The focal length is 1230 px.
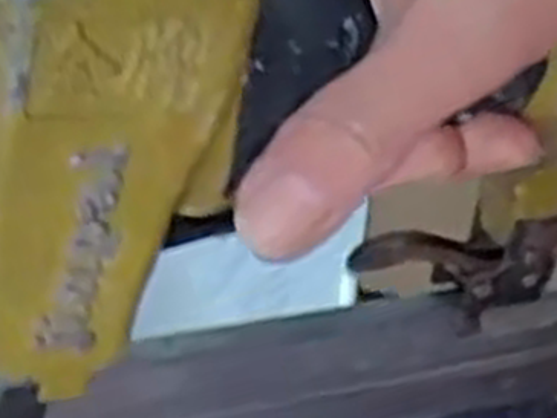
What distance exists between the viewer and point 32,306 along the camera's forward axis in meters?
0.225

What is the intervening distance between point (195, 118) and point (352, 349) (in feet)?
0.386

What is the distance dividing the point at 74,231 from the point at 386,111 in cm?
6.7

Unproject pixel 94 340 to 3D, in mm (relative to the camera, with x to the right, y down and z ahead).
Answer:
(-36, 26, 239)

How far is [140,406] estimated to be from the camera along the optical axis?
28.7 centimetres

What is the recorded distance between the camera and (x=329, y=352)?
0.317m

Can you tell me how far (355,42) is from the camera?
25.4cm

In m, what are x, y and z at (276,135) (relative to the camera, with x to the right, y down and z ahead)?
(-0.001, -0.015, 0.254)

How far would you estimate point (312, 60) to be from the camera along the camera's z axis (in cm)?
24.9

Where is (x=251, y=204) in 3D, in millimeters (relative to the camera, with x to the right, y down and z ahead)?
(-6, -1, 245)

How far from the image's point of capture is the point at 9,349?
0.228m

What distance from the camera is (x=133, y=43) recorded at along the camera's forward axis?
0.207 m

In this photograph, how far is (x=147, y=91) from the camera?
21.3 centimetres

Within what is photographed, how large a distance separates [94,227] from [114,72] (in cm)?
3.0

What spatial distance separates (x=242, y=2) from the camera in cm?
21.5

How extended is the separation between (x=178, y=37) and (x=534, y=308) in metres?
0.181
